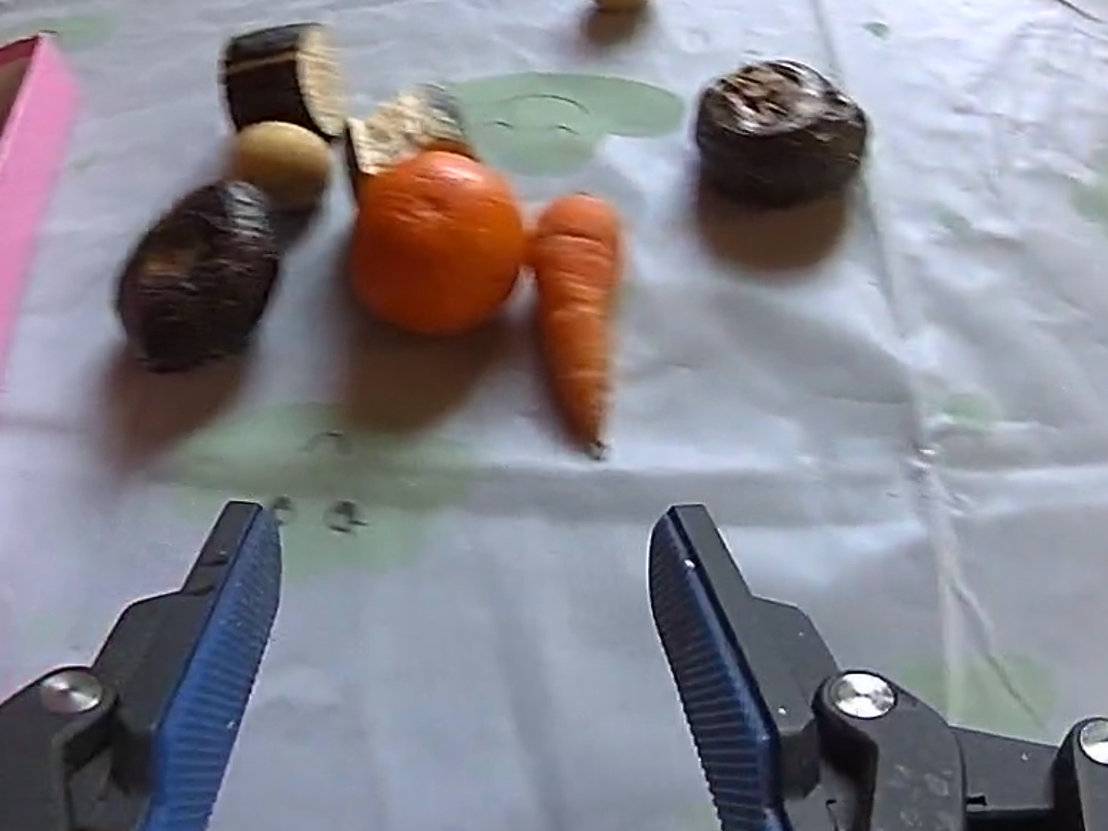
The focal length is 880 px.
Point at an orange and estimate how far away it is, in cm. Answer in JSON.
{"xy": [440, 226], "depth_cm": 17.7}
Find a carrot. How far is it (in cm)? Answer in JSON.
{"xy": [576, 239], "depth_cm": 18.6}
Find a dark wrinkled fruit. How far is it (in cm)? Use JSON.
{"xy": [202, 270], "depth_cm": 19.1}
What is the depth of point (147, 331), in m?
0.190
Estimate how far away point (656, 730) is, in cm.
13.1
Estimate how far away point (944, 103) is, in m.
0.215
